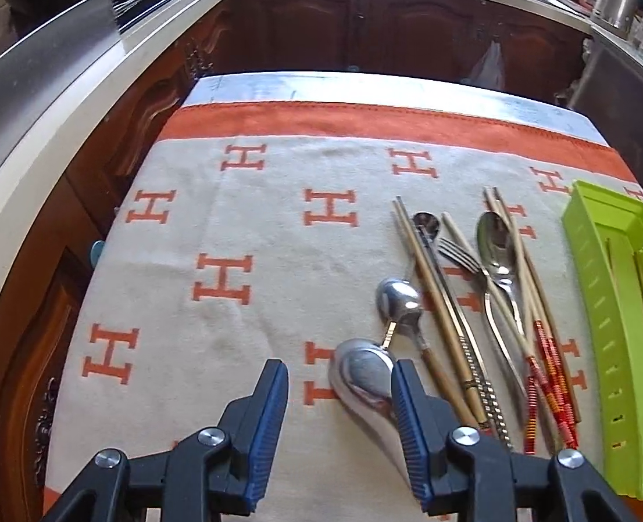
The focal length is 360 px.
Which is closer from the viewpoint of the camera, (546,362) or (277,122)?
(546,362)

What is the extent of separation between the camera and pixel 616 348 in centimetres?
19.8

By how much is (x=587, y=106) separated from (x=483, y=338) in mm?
1089

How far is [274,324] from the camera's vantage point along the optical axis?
250 millimetres

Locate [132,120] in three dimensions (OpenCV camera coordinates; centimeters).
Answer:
(-25.9, -19.2, 41.3)

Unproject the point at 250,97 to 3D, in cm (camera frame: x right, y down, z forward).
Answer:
(-9.7, -22.1, 44.1)

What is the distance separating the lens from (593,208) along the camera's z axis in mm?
302

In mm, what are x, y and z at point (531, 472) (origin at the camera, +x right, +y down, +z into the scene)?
(47, 48, 61)

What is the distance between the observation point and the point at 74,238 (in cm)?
31.9

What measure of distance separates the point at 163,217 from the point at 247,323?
0.461 ft

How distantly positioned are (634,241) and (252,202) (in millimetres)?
419

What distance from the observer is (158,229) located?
0.990 feet

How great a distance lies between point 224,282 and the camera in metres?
0.270

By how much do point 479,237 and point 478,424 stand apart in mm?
151

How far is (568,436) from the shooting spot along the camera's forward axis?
0.586 feet

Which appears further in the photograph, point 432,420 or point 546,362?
point 546,362

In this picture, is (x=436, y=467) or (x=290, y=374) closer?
(x=436, y=467)

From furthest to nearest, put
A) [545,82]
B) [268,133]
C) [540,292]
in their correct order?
[545,82], [268,133], [540,292]

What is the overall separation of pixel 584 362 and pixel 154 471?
0.302 meters

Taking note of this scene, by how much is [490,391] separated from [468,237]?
140 mm

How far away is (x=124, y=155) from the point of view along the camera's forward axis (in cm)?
41.0

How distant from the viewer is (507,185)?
0.342 meters

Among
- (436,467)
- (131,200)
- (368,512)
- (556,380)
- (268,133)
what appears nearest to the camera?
(436,467)
